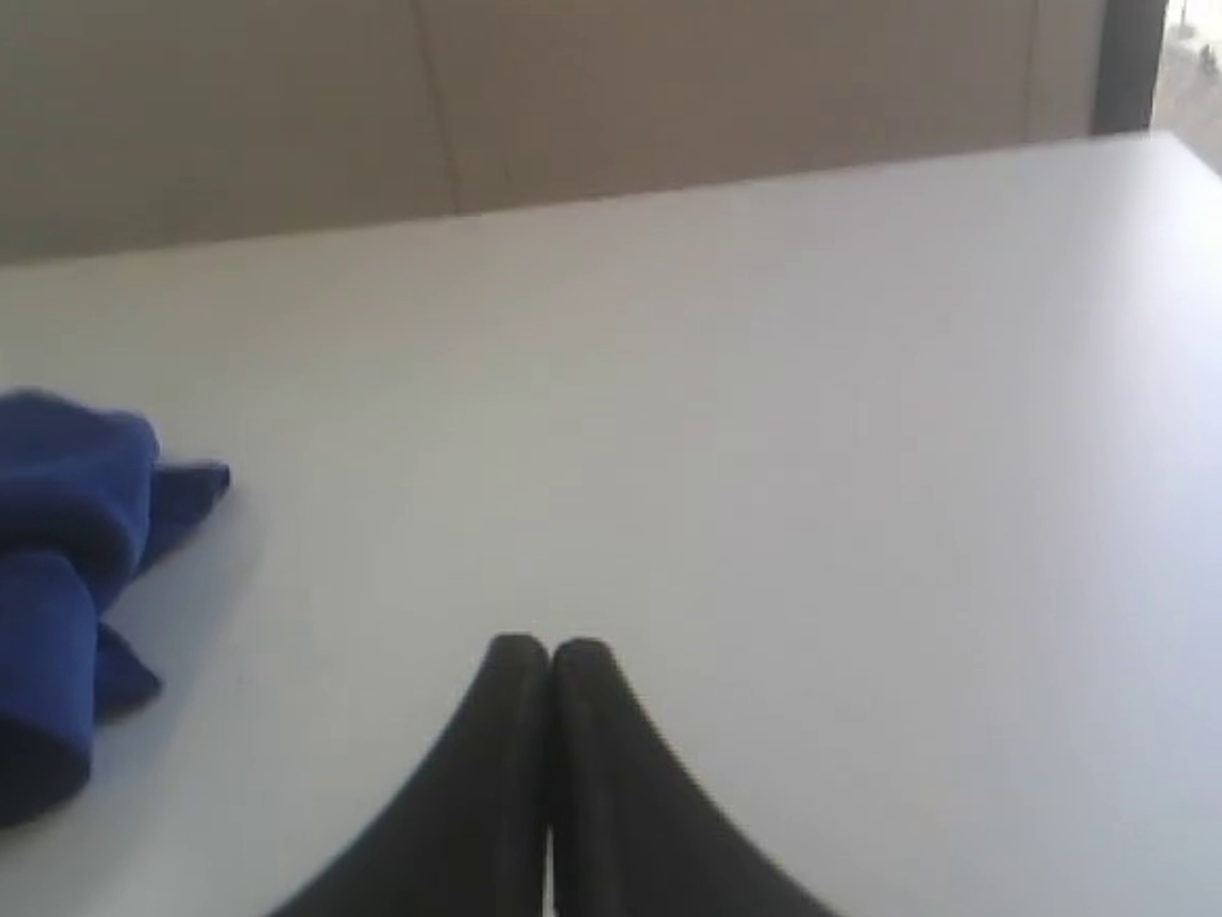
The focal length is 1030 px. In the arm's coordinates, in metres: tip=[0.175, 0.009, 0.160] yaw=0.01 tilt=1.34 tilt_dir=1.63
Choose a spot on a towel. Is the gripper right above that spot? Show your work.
Towel: at (3, 613)
Going straight down, the gripper lands: below the image
Gap right in the image ~ -0.203 m
Gap up in the image ~ 0.177 m
Image right, in the arm's axes = (cos(yaw), sin(yaw)) = (cos(0.01), sin(0.01)) = (1.000, 0.010)
Image up, in the arm's axes = (-sin(yaw), cos(yaw)) = (-0.010, 1.000)
Move = gap right * image right + gap up * image up = -0.203 * (1.000, 0.010) + 0.177 * (-0.010, 1.000) = (-0.205, 0.175) m
Goal = tip + move = (0.175, 0.009) + (-0.205, 0.175) = (-0.030, 0.184) m
Length of the move = sqrt((-0.205)**2 + 0.175**2) = 0.270 m
Lined up (within 0.02 m)? 0.270 >= 0.02, so no
